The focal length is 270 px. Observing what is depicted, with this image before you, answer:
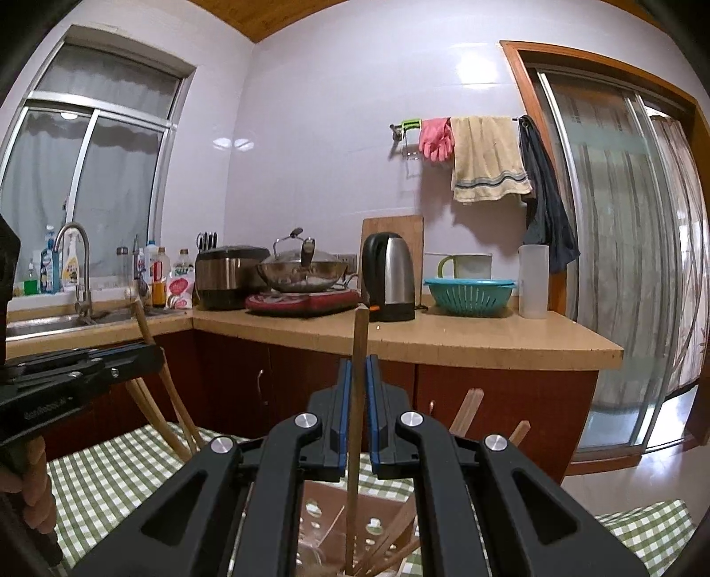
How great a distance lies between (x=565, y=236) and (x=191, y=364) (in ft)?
4.449

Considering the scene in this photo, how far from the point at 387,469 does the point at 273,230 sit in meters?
1.404

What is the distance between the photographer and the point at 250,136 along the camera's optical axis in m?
1.396

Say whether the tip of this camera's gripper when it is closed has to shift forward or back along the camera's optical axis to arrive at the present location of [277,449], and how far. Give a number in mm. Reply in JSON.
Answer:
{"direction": "back", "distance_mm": 63}

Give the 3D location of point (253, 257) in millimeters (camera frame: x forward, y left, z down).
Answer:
(978, 397, -161)

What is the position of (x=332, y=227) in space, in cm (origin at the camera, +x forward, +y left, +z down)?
(118.9, 11.1, -32.2)

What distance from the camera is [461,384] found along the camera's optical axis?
46.1 centimetres

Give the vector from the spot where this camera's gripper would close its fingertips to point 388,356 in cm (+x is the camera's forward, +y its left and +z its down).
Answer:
(37.1, -5.8, 7.0)

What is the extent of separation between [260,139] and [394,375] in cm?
154.8

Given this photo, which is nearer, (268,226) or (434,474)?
(434,474)

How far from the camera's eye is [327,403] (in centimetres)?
9.1

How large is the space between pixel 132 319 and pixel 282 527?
35.90 inches

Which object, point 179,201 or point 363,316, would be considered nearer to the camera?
point 363,316

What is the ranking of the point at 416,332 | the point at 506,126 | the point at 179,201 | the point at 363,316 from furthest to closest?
the point at 179,201 > the point at 506,126 > the point at 416,332 > the point at 363,316

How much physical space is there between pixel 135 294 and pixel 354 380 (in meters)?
1.287

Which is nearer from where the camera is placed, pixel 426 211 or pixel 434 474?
pixel 434 474

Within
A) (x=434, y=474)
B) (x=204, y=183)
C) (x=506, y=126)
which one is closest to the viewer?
(x=434, y=474)

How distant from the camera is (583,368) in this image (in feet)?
1.123

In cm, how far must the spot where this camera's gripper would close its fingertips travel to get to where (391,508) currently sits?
12.9

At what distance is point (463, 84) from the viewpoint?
869 millimetres

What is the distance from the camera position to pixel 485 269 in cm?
77.1

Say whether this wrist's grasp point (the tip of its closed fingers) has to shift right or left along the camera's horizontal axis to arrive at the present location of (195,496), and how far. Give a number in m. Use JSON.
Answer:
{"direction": "left", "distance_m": 0.045}

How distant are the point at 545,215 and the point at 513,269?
0.240m

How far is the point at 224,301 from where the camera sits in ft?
2.960

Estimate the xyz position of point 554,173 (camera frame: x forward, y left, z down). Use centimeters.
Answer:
(69.8, -70.1, -44.8)

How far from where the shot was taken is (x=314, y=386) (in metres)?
0.599

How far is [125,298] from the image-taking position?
90.7cm
